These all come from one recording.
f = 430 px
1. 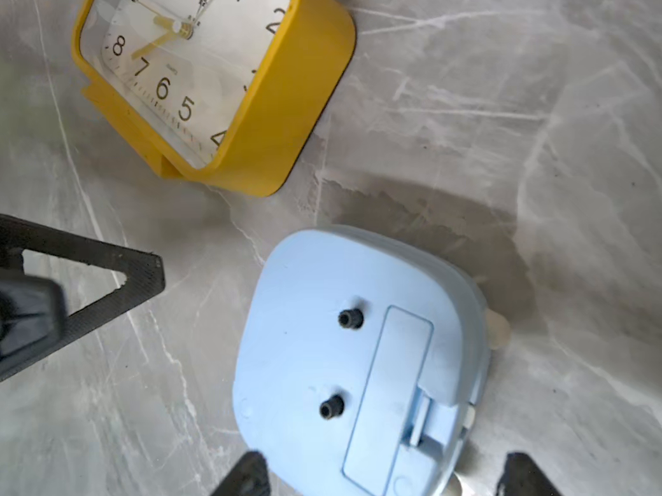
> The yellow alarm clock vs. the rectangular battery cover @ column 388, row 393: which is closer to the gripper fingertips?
the rectangular battery cover
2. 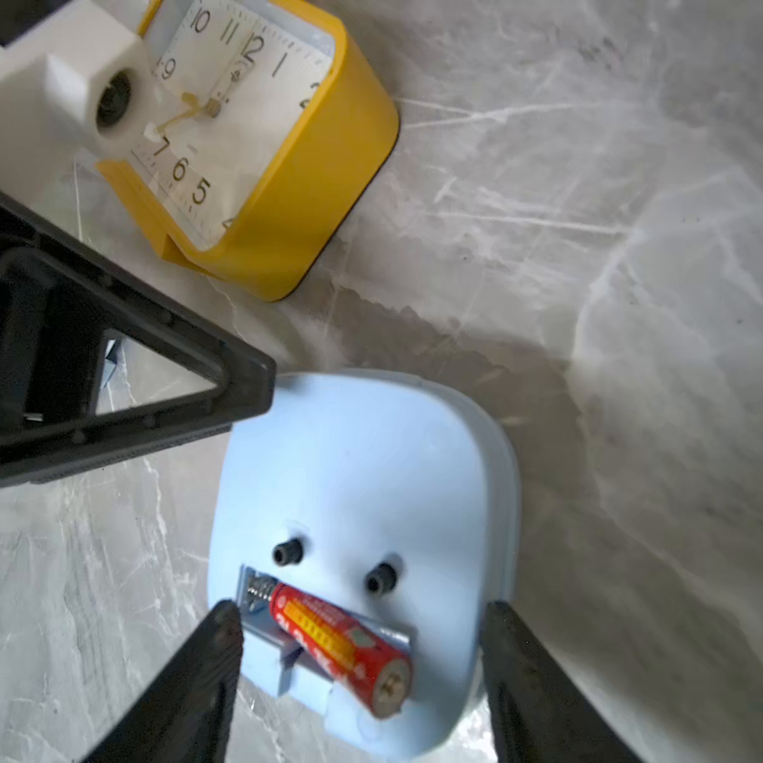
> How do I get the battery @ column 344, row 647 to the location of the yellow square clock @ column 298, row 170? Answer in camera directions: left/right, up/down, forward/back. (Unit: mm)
left by 18 mm, up by 130 mm, forward by 55 mm
